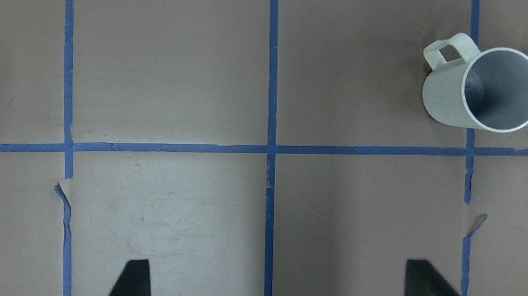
Prompt: What is the remaining forward travel for the fingers to reach the cup located at (477,91) in mm? Roughly is fine.
Response: 351

Prompt: How much left-right adjustment before the fingers are lined up with the cup located at (477,91) in mm? Roughly is fine. Positive means left.
Response: -267

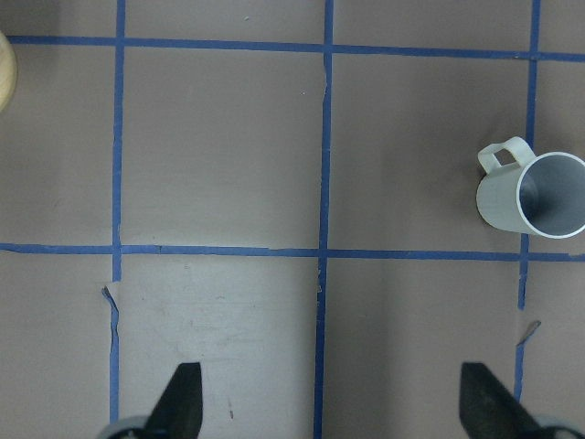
Prompt: What is the remaining forward travel for the fingers to reach the cup located at (533,196) in mm? Roughly is fine.
Response: 351

Prompt: How much left-right adjustment before the fingers are lined up with the cup located at (533,196) in mm? Roughly is fine. Positive means left.
Response: -267

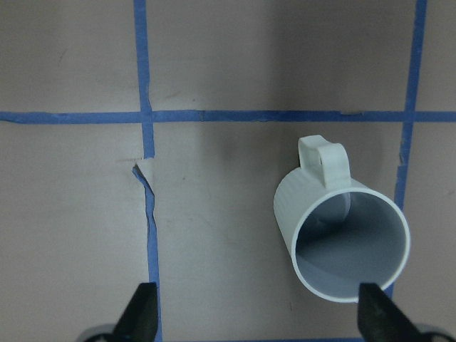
Prompt: What is the remaining forward travel for the fingers to reach the cup in mm? Roughly is fine.
Response: 145

Prompt: How much left-right adjustment before the fingers are lined up with the cup in mm? Roughly is fine. Use signs: + is left.
Response: -94

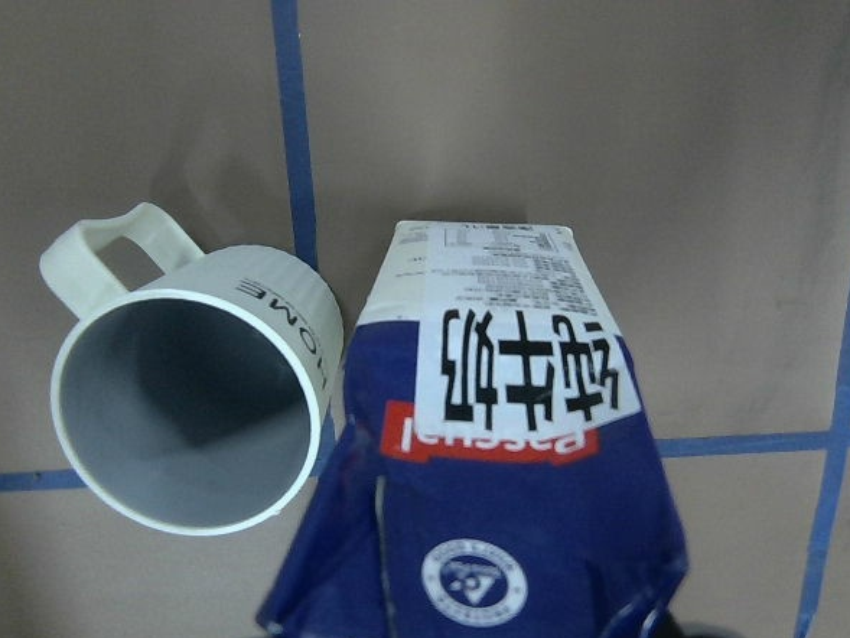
Prompt: What is the remaining forward travel for the fingers to reach the cup in mm? Roughly is fine.
Response: 129

Prompt: How much left-right adjustment before the fingers are lined up with the cup in mm? Roughly is fine. Positive means left.
Response: +112

